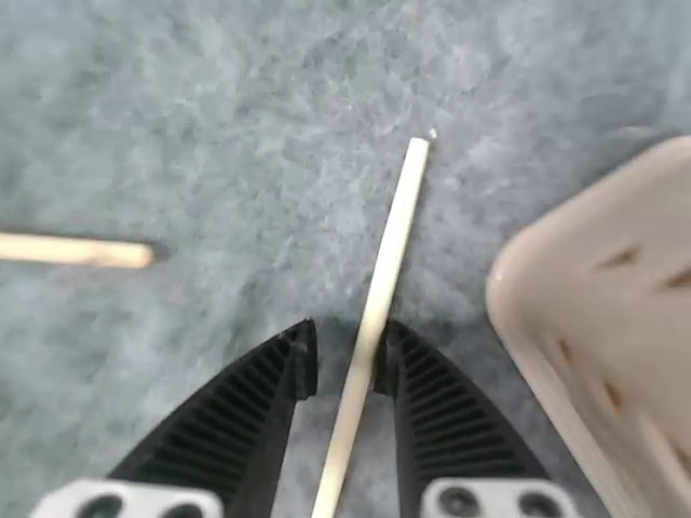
Operator: How far off is the point at 325,275 from whoever took this picture in inches? Tell me briefly.
Robot: The point at 325,275 sits 5.7 in from the camera.
Operator: I want to know how far the point at 638,40 is from the camera. I need it in inches. Tell me briefly.
Robot: Seen from the camera, the point at 638,40 lies at a depth of 5.7 in.
Operator: How far away from the viewer does the point at 32,474 sit in inches? Tell me briefly.
Robot: Relative to the camera, the point at 32,474 sits at a depth of 5.7 in.
Operator: how far is the point at 181,65 from the point at 104,297 in real life
I need it in inches. Tell me briefly.
Robot: The Euclidean distance from the point at 104,297 to the point at 181,65 measures 2.8 in.
